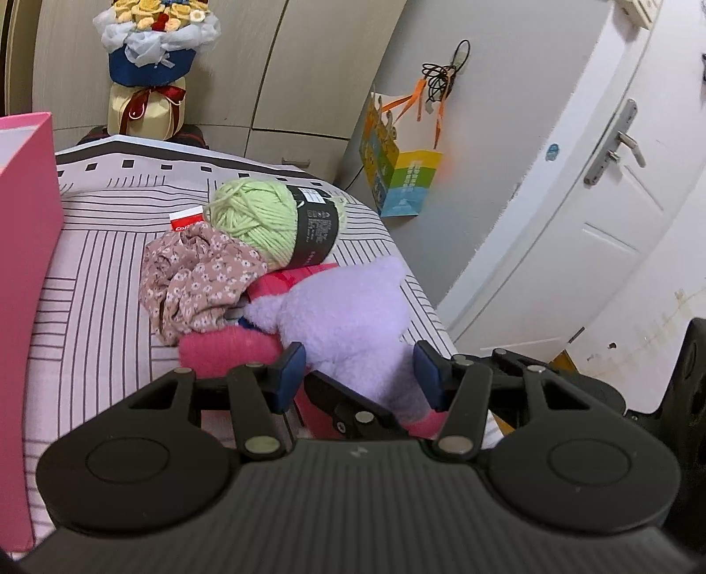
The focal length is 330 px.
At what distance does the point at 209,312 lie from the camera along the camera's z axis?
0.19 meters

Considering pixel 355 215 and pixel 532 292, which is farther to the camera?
pixel 532 292

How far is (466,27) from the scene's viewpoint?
61.9 cm

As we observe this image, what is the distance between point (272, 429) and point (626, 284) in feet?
5.08

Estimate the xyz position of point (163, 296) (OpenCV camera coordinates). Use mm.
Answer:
(-129, 16, 193)

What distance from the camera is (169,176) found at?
1.123 feet

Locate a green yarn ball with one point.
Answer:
(264, 217)

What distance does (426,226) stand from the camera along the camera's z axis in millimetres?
779

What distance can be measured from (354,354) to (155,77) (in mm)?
676

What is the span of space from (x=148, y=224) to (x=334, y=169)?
3.120 feet

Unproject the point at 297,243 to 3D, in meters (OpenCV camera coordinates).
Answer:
(-0.047, -0.023, 0.263)

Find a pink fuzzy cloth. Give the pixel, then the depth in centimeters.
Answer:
[225,349], 18.4 centimeters

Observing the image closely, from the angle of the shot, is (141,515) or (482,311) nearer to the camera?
(141,515)

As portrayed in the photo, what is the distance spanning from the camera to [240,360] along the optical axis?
0.18 m

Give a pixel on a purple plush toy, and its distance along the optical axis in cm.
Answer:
(348, 318), 17.1 cm

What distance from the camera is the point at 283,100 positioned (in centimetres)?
88.6

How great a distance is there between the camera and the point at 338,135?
106.0cm

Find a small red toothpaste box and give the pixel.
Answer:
(185, 219)

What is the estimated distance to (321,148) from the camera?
3.522 feet

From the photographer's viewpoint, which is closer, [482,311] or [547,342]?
[482,311]

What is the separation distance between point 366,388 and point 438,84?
0.75 m
